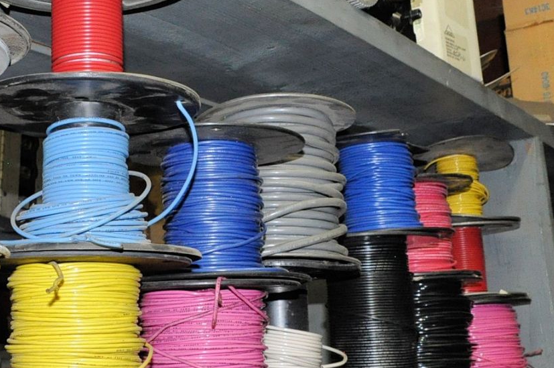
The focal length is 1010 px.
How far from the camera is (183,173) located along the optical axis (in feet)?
5.79

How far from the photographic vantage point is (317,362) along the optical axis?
1.97 meters

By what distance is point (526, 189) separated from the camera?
9.78ft

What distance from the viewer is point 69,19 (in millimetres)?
1448

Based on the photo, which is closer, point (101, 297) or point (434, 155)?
point (101, 297)

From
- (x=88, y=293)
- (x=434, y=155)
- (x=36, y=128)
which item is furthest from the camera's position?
(x=434, y=155)

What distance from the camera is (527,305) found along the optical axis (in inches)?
118

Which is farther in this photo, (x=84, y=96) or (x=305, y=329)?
(x=305, y=329)

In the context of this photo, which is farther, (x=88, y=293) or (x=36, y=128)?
(x=36, y=128)

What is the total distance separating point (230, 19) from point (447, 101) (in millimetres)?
856

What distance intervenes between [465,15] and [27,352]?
6.07 ft

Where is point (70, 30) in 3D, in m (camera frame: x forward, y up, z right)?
(1.45, 0.22, -0.30)

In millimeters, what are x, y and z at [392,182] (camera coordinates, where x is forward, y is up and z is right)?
(2251, 3, 251)

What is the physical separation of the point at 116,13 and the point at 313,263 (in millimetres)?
670

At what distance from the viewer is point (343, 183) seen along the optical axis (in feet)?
6.56

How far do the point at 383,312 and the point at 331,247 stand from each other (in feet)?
1.05

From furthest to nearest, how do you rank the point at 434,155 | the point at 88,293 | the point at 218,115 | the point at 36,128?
1. the point at 434,155
2. the point at 218,115
3. the point at 36,128
4. the point at 88,293

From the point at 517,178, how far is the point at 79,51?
1.84m

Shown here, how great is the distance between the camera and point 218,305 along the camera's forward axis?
1.65 m

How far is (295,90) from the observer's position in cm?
225

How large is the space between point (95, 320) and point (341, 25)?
79 centimetres

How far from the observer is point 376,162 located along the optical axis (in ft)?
7.43

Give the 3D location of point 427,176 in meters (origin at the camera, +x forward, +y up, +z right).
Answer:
(2.48, 0.02, 0.36)
